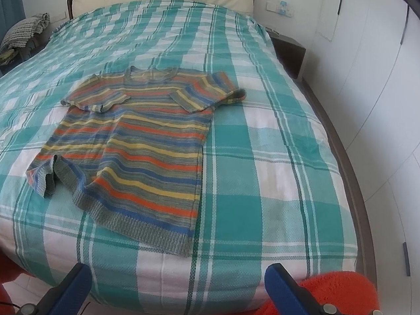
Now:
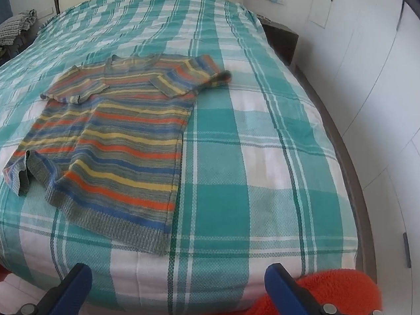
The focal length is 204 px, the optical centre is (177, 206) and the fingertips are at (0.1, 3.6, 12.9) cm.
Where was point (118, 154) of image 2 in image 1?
[144, 164]
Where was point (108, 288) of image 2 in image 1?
[132, 287]
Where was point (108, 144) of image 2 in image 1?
[134, 154]
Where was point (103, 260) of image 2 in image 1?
[130, 261]
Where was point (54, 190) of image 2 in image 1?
[84, 194]
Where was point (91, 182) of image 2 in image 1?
[119, 189]
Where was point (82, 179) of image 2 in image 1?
[111, 185]
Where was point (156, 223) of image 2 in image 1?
[181, 228]
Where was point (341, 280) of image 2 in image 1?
[342, 282]
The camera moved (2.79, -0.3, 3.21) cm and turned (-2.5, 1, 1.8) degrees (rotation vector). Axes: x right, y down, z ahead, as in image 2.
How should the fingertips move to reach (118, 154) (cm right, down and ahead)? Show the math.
Same point in image 1: (144, 164)
Lens distortion: too large to triangulate
Depth by eye ≈ 30.2 cm
Right of the camera ≈ -9.3 cm
Down from the camera ≈ -8.1 cm
Offset = (right, down, depth) - fingertips = (-9.3, -8.1, 30.2) - (0.1, 3.6, 12.9) = (-9.4, -11.7, 17.3) cm
Between the fingers? no
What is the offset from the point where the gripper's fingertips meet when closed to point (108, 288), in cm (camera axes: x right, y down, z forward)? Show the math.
Same point in image 1: (132, 287)
Lens distortion: too large to triangulate
Depth by eye ≈ 26.8 cm
Right of the camera ≈ -10.0 cm
Down from the camera ≈ 11.9 cm
Offset = (right, down, depth) - fingertips = (-10.0, 11.9, 26.8) - (0.1, 3.6, 12.9) = (-10.1, 8.3, 13.9) cm
Between the fingers? no
